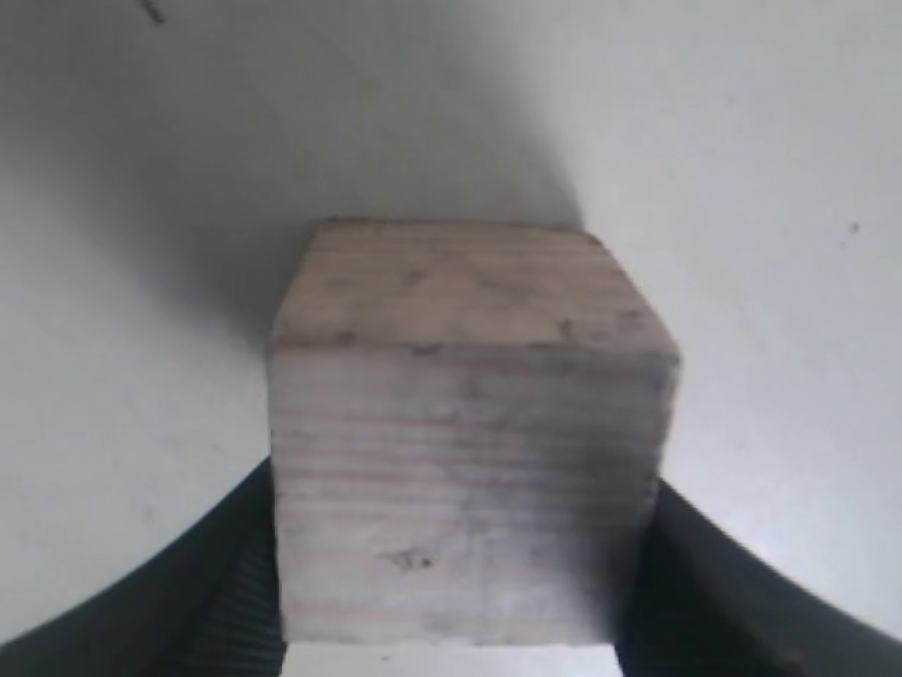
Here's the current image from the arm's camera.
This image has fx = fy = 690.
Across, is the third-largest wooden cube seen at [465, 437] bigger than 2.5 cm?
Yes
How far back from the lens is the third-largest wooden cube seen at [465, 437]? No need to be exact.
That's 9 cm.
